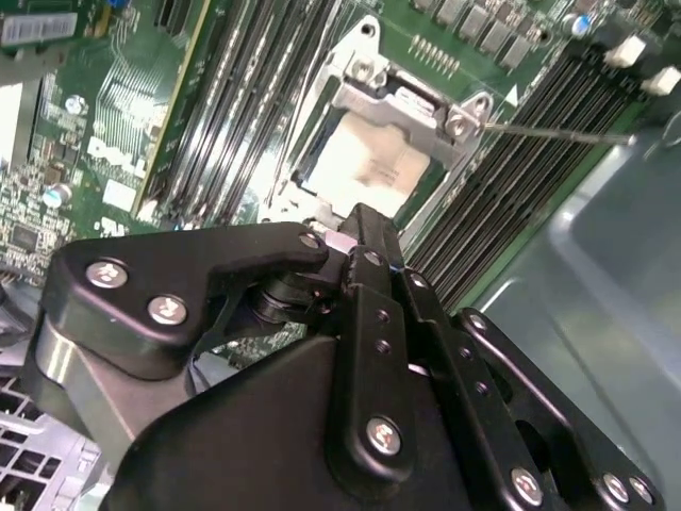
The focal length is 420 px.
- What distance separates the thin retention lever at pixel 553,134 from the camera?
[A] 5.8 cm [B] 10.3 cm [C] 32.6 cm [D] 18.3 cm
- D
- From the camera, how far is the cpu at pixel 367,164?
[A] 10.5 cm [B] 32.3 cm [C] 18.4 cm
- C
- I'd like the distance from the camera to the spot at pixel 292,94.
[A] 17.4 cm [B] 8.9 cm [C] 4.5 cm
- A
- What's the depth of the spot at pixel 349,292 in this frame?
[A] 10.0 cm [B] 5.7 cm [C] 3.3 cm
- A
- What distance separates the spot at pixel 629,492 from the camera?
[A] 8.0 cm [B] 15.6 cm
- A
